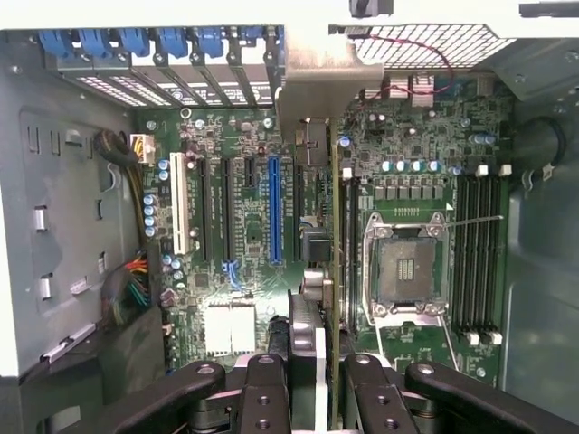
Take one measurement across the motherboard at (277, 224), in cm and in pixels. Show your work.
Physical span ≈ 31.5 cm
Opposite edges: (146, 219), (504, 235)
Span in pixels = sqrt((504 - 146)^2 + (235 - 219)^2) = 358 px
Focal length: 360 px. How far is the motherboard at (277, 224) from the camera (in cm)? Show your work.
Depth = focal length * physical span / span in pixels = 360 * 31.5 / 358 = 31.7 cm
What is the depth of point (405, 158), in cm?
30.8
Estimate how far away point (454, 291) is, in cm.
31.7
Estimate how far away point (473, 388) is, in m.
0.089
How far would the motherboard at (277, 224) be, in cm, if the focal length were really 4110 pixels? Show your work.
Depth = focal length * physical span / span in pixels = 4110 * 31.5 / 358 = 361.6 cm
